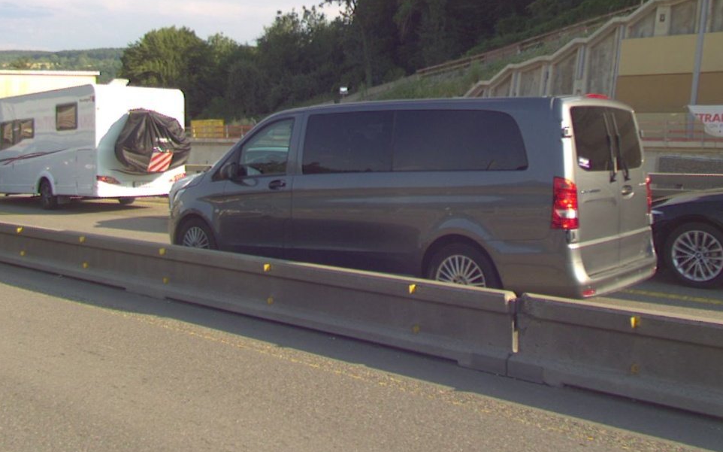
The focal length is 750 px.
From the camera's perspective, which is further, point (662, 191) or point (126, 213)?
point (126, 213)

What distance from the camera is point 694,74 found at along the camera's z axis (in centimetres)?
4560

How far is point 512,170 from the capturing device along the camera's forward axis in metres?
5.78

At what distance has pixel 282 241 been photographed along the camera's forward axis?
7.50 m

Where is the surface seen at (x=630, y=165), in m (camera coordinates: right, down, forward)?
(1.88, -0.42, 5.27)

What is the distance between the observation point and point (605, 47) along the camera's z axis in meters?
50.0

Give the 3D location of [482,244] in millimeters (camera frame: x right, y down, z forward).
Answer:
(943, 136, 5924)

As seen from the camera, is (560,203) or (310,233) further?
(310,233)

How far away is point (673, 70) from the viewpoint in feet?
152

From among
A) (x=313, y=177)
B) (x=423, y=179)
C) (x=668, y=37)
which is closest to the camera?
(x=423, y=179)

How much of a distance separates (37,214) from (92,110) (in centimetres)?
275

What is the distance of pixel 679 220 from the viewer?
18.7 feet

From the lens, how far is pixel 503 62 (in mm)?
58930

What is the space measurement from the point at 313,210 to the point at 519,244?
2.05 meters

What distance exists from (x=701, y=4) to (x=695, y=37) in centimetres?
216

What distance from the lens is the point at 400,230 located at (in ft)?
21.2

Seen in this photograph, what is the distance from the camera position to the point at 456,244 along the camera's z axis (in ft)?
19.7

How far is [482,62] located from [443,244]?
63.1 metres

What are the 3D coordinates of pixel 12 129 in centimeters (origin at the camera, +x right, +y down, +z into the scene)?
(-860, -231, 1813)

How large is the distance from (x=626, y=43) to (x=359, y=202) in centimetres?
4637

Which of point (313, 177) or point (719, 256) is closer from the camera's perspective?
point (719, 256)

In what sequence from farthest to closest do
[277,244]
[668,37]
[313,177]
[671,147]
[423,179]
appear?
[668,37] > [277,244] > [313,177] > [423,179] > [671,147]

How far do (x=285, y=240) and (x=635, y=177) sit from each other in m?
3.47
